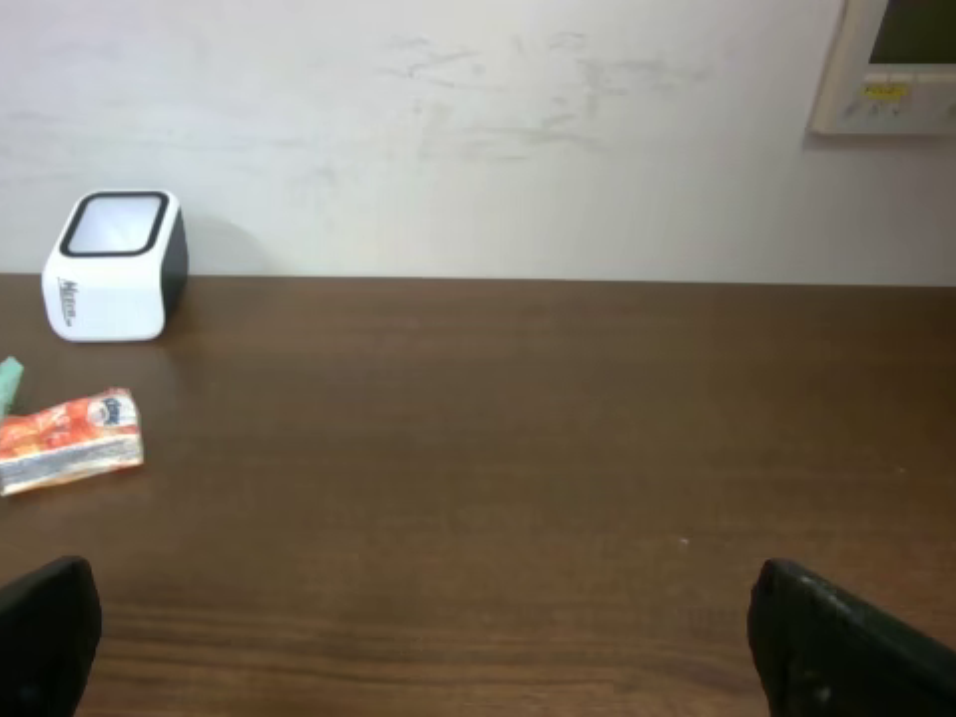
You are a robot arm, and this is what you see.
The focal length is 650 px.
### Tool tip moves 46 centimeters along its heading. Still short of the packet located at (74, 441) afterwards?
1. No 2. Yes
1

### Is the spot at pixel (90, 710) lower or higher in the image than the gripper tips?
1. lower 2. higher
1

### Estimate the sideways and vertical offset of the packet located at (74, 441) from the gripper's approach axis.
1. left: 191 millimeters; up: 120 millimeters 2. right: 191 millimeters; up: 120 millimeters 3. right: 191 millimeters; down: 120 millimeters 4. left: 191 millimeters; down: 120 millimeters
4

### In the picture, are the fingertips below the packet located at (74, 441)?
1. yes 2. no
1

